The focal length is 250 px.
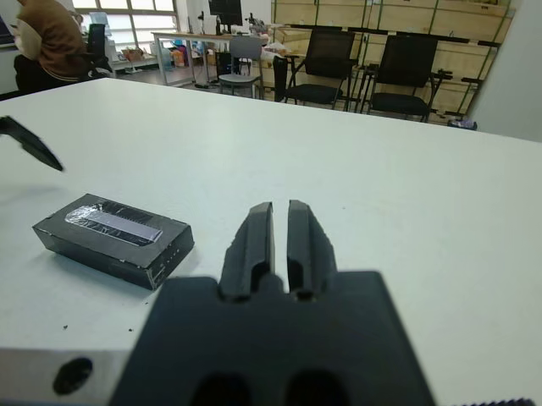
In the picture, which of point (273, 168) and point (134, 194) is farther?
point (273, 168)

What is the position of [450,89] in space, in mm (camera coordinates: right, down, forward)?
(1581, -1181, 2296)

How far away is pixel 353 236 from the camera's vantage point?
25.7 cm

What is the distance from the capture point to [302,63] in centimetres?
249.0

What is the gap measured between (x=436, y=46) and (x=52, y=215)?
280.1 cm

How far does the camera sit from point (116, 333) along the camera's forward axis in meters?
0.164

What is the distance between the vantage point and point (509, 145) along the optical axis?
504 millimetres

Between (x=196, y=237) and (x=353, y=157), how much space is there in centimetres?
29.1

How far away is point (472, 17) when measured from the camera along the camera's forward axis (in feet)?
6.596

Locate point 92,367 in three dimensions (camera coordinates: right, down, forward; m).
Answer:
(-0.111, 0.089, 0.146)

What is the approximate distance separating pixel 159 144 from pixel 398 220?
1.265 feet

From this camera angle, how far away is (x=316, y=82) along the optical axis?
102.00 inches

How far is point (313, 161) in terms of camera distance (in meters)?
0.396

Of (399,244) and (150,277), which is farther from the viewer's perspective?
(399,244)

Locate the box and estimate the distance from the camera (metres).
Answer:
(113, 238), 0.199 metres

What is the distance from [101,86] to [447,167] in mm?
936

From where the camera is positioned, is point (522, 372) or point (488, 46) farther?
point (488, 46)

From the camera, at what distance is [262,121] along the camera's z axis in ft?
1.796
